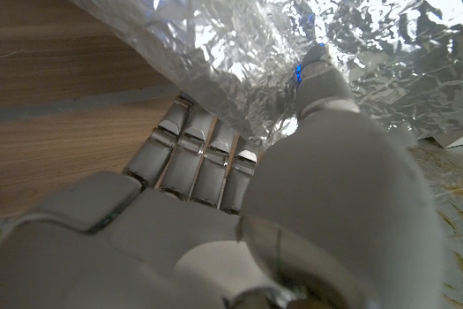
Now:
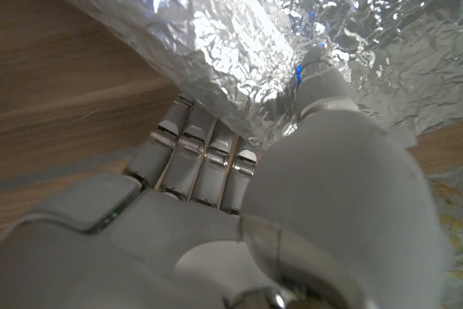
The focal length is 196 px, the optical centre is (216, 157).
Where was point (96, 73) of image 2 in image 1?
[13, 3]
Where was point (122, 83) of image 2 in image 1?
[51, 22]
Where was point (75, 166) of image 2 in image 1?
[0, 114]
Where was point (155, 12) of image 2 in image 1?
moved
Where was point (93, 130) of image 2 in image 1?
[19, 74]
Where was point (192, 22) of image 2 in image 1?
moved
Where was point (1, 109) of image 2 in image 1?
out of view
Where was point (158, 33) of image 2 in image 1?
moved
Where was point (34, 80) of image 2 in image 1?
out of view
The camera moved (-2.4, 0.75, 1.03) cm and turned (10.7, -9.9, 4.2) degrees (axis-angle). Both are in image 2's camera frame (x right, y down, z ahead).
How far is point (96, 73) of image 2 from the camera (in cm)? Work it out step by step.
In image 1: (13, 3)
Lens distortion: small, but non-square pixels can throw off triangulation
Depth by eye ≈ 21.7 cm
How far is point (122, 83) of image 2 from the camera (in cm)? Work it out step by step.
In image 1: (51, 22)
Lens distortion: small, but non-square pixels can throw off triangulation
Depth by eye ≈ 22.9 cm
